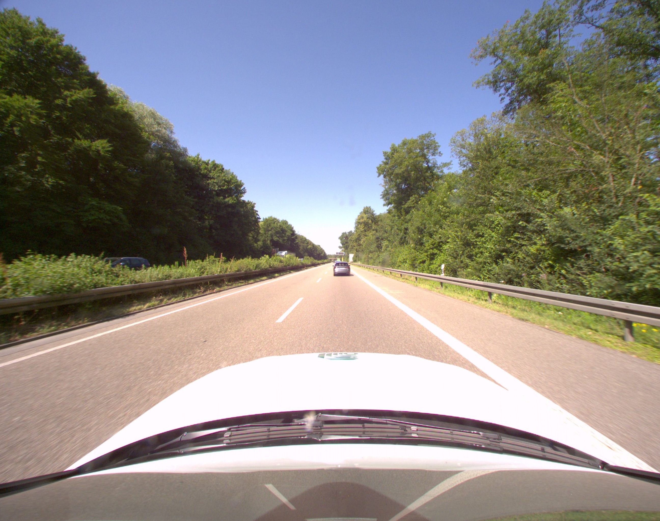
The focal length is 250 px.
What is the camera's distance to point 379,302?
29.1 feet

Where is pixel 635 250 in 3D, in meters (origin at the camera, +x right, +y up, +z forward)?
(6.36, 0.17, 5.22)

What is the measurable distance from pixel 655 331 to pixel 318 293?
946 centimetres

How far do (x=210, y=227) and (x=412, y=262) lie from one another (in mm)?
45025

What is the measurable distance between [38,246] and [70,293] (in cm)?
2201

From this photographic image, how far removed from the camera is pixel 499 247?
10.5 metres

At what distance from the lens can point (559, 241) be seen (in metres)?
7.78

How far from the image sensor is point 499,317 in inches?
247

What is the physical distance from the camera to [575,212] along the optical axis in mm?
7755

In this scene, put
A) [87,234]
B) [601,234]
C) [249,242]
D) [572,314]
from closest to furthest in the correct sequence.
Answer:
[572,314]
[601,234]
[87,234]
[249,242]

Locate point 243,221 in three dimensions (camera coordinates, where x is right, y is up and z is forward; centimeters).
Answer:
(-2001, 803, 5417)

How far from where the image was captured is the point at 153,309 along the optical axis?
803 centimetres

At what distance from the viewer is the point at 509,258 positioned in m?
9.71

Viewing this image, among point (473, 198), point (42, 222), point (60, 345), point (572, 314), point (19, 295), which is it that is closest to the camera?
point (60, 345)

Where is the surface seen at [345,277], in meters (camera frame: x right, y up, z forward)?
(0.95, -1.66, 22.54)

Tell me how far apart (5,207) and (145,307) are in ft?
64.6

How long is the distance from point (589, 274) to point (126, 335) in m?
10.7

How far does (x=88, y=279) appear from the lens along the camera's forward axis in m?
6.89

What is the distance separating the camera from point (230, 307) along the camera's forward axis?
26.6 ft

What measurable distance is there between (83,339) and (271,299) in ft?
18.4

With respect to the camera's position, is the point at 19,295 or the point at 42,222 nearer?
the point at 19,295

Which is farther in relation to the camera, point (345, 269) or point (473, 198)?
point (345, 269)

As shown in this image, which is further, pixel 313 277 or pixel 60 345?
pixel 313 277
